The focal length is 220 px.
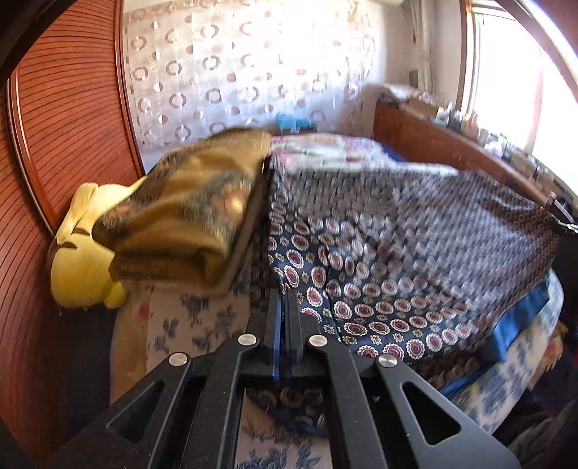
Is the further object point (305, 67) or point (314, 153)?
point (305, 67)

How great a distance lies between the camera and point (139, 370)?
337mm

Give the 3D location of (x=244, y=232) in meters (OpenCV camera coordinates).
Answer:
(-0.039, -0.010, 0.213)

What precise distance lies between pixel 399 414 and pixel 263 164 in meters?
0.290

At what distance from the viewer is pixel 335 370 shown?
2.39 inches

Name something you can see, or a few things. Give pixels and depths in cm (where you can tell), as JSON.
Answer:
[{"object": "patterned navy cloth", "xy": [379, 253], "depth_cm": 23.3}, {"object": "yellow plush toy", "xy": [81, 245]}]

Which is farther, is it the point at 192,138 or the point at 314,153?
the point at 192,138

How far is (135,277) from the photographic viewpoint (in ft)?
0.605

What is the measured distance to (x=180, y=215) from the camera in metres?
0.177

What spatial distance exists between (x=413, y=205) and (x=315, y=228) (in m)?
0.194

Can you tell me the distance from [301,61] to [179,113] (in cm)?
112.6

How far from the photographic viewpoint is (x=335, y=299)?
18.4cm

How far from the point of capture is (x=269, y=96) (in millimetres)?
1601

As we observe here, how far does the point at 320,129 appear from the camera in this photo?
185.7 cm

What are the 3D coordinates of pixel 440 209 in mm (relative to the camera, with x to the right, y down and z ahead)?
(264, -56, 309)

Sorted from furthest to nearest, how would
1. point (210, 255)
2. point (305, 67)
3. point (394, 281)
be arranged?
point (305, 67) > point (394, 281) > point (210, 255)

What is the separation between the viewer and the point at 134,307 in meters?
0.424

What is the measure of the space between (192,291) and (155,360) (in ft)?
0.231
